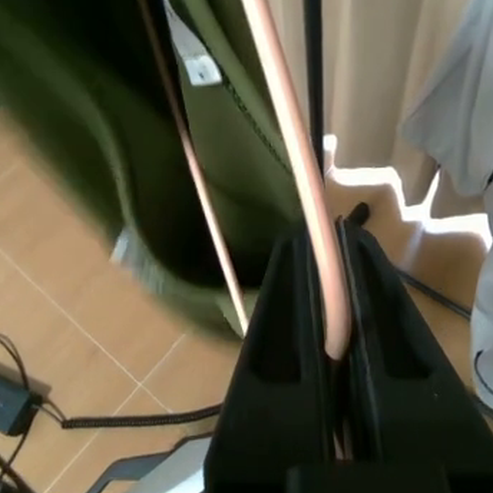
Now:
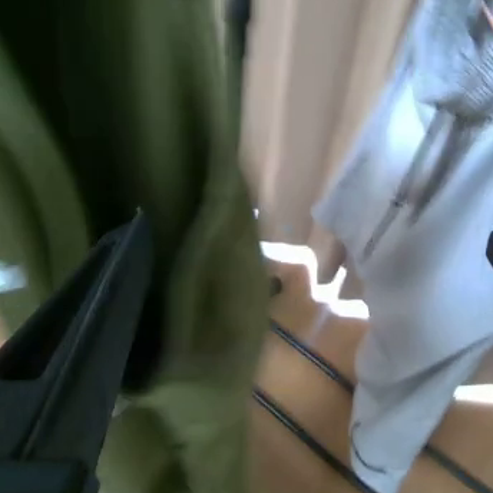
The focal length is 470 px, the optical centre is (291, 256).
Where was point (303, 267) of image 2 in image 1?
[387, 187]
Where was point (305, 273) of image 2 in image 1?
[391, 193]
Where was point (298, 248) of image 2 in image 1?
[381, 170]
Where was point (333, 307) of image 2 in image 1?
[427, 226]
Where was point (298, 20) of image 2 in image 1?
out of view
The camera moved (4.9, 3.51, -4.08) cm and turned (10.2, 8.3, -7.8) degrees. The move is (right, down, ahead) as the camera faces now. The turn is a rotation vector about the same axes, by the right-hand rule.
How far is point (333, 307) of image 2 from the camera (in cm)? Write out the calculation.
Match in image 1: (427, 226)
Lens distortion: small
Corrected for the turn = (427, 226) rotated by (-10.2, -8.3, 7.8) degrees = (354, 323)
Disparity in x = 354 - 333 = 21 px
Pixels from centre = 354 - 291 = 63 px
Depth = (focal length * move right - pixels from centre * move ahead) / disparity = (470 * 4.9 - 63 * (-4.08)) / 21 = (2303 - (-257.04)) / 21 = 2560.04 / 21 = 121.9 cm
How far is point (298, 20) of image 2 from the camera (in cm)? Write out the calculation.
Match in image 1: out of view, so can't triangulate
Estimated depth: about 82.1 cm
